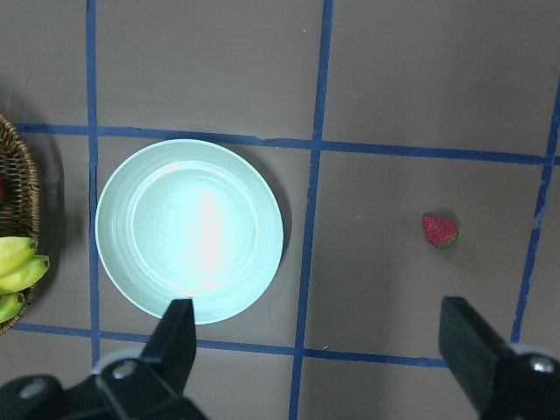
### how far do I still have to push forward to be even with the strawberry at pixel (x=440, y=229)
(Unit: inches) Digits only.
10.0

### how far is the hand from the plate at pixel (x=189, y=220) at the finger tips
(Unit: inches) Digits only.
12.0

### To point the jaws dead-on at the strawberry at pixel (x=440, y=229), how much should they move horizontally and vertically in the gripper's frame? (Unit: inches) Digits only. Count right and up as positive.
(5.4, -1.4)

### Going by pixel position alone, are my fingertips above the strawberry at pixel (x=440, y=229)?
no

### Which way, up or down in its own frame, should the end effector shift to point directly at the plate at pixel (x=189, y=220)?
down

